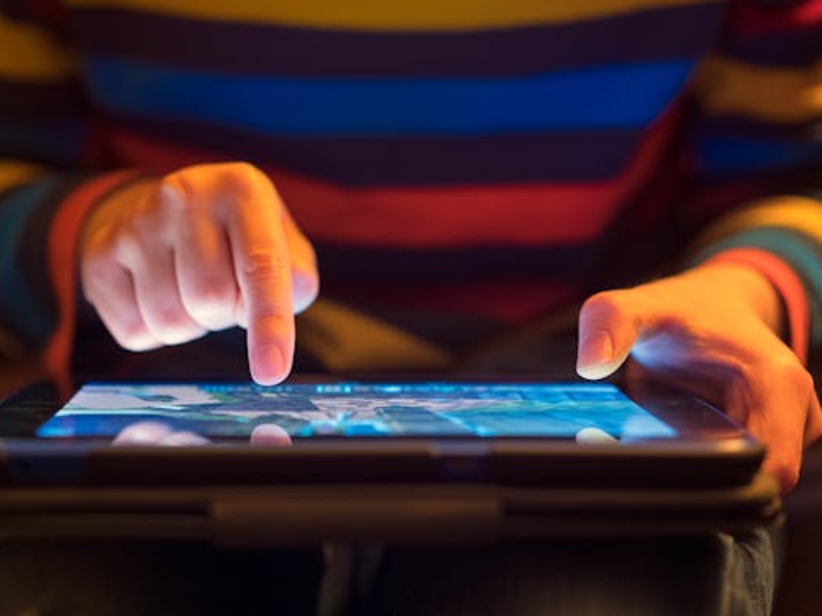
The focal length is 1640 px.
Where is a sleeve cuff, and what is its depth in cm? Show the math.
Position in the image: (70, 269)
Opposite edges: (54, 381), (89, 180)
Apparent span = sqrt((89 - 54)^2 + (381 - 180)^2) = 204 px
Physical span: about 8.7 cm
Distance = focal length * physical span / apparent span = 1640 * 8.7 / 204 = 69.9 cm
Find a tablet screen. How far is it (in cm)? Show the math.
Position in the image: (361, 410)
Opposite edges: (42, 424), (675, 434)
Apparent span = sqrt((675 - 42)^2 + (434 - 424)^2) = 633 px
Physical span: about 21.6 cm
Distance = focal length * physical span / apparent span = 1640 * 21.6 / 633 = 56.0 cm
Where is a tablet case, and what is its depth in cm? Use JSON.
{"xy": [345, 496], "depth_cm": 48.4}
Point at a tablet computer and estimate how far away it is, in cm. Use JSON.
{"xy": [361, 461], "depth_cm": 48.5}
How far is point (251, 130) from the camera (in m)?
0.768
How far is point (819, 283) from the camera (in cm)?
68.8
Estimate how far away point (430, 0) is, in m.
0.732
